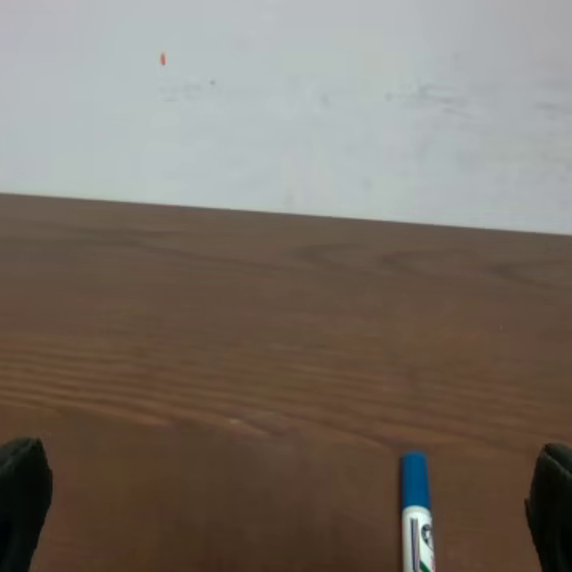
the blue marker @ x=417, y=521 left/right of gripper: right
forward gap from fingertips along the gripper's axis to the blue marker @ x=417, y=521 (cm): 11
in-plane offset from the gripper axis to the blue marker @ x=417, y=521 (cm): right 7, then down 15
